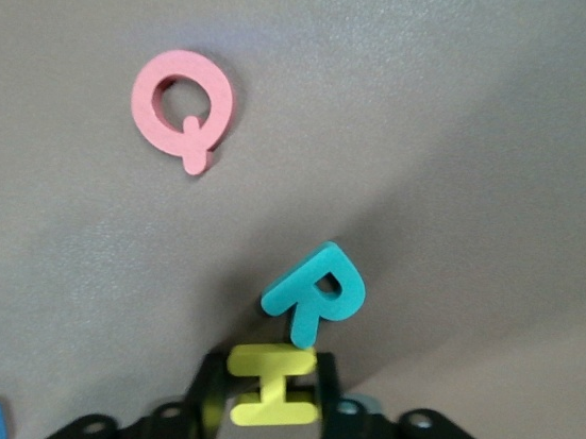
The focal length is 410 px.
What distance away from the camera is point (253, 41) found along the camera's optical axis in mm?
135

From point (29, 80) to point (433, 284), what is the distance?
15.7cm

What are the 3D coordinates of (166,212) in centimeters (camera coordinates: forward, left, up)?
(14.6, 4.5, 0.3)

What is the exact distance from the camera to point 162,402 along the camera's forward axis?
0.160m

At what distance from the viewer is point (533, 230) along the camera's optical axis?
145 mm

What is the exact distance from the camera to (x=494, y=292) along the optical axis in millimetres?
149

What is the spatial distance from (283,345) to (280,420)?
0.089 ft

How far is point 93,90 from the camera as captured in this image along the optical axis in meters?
0.139

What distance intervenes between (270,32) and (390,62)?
41 millimetres

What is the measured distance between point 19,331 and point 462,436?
15.6 cm

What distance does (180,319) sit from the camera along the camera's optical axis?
0.153 m

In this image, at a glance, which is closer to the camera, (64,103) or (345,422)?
(345,422)

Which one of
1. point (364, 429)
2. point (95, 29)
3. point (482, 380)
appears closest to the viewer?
point (364, 429)

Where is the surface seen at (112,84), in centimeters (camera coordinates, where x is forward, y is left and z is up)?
(13.8, 6.1, 4.5)

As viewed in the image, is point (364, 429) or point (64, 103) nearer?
point (364, 429)

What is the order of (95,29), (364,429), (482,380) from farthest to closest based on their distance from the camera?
1. (482,380)
2. (95,29)
3. (364,429)

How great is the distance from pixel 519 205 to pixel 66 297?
0.167 metres

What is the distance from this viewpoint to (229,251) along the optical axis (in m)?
0.148

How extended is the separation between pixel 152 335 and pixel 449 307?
0.111 meters

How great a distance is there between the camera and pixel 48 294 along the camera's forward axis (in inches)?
5.99

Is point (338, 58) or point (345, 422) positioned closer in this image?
point (345, 422)

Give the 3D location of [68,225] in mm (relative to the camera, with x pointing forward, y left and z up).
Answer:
(147, 80, -2)

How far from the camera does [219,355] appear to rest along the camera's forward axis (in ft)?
0.509
